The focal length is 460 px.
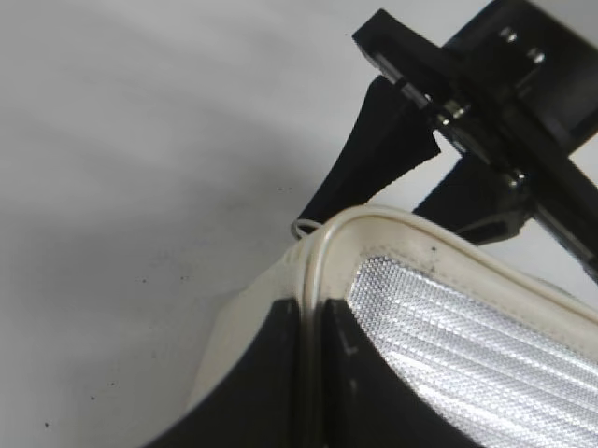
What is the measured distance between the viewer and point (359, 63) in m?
0.27

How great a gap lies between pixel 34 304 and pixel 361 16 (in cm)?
23.3

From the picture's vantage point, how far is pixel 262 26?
25.8 cm

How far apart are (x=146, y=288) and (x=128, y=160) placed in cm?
6.4

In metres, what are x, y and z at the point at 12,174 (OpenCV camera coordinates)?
(-0.134, -0.017, 0.214)

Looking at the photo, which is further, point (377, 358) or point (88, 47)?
point (88, 47)

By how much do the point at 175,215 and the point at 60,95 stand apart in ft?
0.26

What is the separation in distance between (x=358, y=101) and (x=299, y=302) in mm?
182

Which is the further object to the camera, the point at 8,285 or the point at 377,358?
the point at 8,285

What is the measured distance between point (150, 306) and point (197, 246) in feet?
0.12

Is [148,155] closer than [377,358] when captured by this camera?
No

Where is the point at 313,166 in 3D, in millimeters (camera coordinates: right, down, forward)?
(6, -25, 253)

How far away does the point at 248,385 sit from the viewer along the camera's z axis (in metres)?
0.08

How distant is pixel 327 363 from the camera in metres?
0.10

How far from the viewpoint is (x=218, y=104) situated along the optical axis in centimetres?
24.5

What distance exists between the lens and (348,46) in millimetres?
271

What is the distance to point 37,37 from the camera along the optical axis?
0.23 metres

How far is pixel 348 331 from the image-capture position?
3.81 inches

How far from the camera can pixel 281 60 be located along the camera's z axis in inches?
10.16

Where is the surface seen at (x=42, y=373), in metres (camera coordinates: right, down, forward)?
(-0.115, 0.072, 0.205)

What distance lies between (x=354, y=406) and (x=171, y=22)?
9.06 inches
